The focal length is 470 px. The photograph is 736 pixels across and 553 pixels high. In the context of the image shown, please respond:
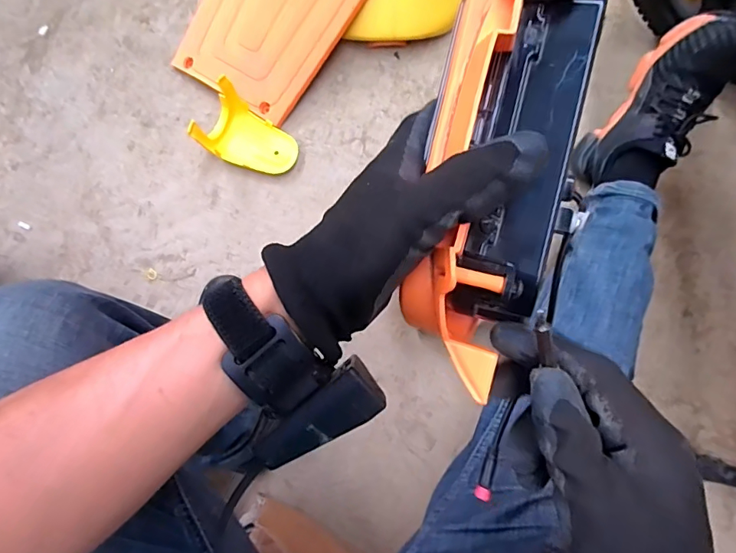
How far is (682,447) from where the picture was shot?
0.753ft

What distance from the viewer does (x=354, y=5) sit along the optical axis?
0.750 m

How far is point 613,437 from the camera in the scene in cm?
23.7

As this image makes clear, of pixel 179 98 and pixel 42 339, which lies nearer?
pixel 42 339

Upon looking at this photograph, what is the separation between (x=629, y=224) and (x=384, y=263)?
1.766 ft

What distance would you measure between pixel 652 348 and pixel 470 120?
691mm

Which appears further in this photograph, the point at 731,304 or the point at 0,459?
the point at 731,304

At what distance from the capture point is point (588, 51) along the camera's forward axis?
0.235 meters

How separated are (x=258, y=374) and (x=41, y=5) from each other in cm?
98.9

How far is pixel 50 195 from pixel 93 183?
7.3 centimetres

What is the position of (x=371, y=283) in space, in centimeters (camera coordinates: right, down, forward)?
(0.0, 0.3, 21.3)

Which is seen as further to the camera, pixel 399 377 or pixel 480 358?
pixel 399 377

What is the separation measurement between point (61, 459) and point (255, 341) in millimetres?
91

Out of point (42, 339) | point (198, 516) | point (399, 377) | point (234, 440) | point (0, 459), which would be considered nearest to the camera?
point (0, 459)

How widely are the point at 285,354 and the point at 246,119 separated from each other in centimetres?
63.2

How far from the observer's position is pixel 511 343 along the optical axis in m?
0.258

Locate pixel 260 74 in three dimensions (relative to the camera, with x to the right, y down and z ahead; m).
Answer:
(-0.186, -0.346, 0.763)

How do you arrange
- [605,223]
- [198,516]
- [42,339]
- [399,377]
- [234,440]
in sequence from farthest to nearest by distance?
[399,377] > [605,223] > [234,440] > [198,516] > [42,339]

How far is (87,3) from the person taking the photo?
0.819 metres

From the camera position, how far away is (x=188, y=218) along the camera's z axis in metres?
0.733

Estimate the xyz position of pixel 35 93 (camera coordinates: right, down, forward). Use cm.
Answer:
(-59.3, -32.5, 76.0)

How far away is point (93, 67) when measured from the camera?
77.8 cm

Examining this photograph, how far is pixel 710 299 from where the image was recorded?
773 millimetres
